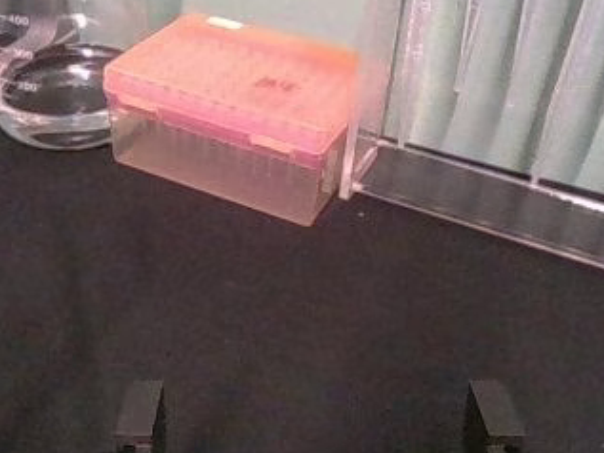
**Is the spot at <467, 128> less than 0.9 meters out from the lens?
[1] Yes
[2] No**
[1]

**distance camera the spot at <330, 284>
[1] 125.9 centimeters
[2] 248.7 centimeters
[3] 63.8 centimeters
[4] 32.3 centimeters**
[4]

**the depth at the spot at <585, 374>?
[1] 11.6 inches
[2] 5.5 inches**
[1]

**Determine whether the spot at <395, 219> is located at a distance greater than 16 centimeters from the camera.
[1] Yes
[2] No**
[1]

